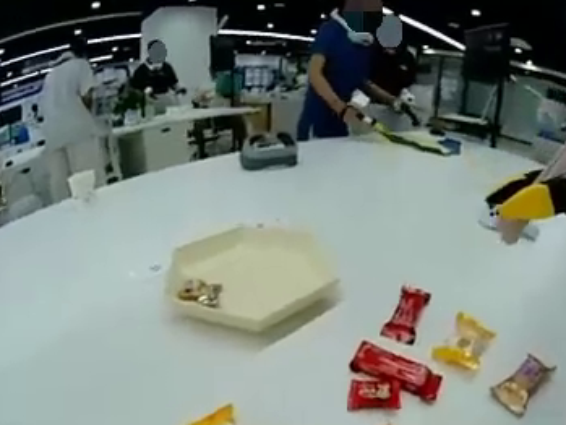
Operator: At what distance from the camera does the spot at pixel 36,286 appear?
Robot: 43.7 cm
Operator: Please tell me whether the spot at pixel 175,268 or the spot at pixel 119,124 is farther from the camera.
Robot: the spot at pixel 119,124
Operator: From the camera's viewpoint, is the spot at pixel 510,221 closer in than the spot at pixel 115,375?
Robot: yes
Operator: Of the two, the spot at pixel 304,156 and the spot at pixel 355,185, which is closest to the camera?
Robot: the spot at pixel 355,185
